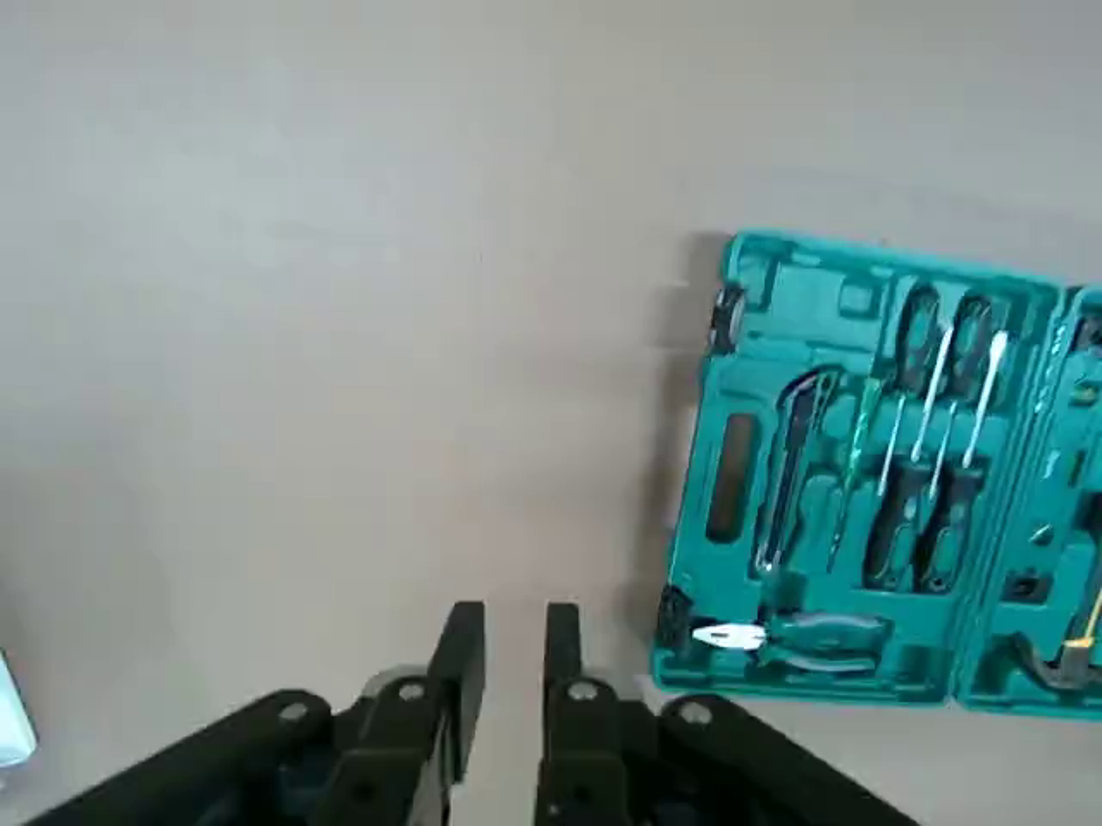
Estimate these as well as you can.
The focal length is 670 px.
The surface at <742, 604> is 26 mm above the table.
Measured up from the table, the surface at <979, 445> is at 27 mm.
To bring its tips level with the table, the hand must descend 348 mm.
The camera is 489 mm above the table.
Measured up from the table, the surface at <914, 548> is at 30 mm.
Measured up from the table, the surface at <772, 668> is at 23 mm.
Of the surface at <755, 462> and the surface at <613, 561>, the surface at <755, 462> is higher.
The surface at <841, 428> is 26 mm above the table.
